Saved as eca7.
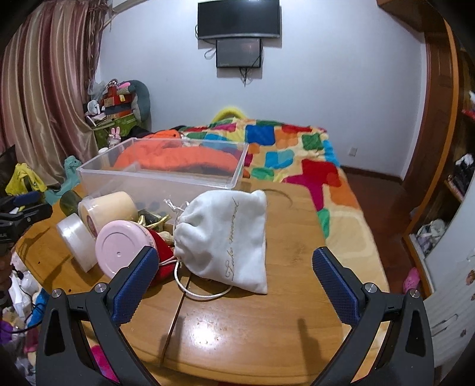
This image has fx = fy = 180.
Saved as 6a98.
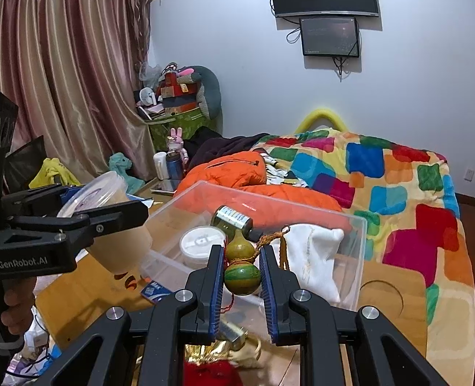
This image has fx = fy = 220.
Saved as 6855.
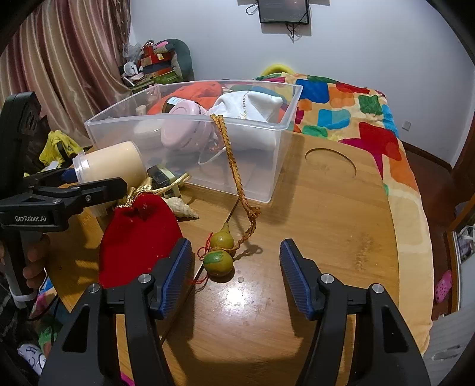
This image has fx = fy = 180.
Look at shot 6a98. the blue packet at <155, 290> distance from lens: 25.6 centimetres.
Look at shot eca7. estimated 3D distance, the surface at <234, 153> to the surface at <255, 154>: 47.2 centimetres.
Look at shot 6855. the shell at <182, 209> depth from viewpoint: 14.6 centimetres.
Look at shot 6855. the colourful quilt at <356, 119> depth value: 46.6 centimetres.
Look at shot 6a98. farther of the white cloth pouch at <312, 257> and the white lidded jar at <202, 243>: The white lidded jar.
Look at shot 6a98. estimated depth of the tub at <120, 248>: 15.5 centimetres.
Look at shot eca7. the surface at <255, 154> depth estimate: 78.3 centimetres.
